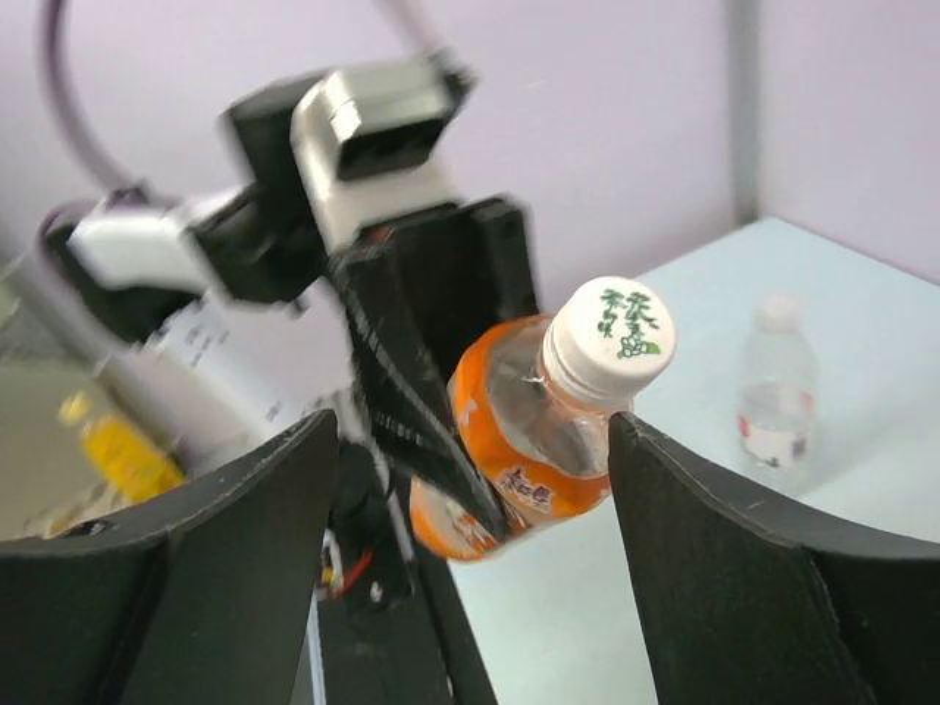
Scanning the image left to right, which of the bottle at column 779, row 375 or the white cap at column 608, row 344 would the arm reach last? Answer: The bottle
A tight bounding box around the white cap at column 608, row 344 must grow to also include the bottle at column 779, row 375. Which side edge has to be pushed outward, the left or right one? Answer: Right
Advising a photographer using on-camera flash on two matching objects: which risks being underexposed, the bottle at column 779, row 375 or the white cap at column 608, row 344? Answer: The bottle
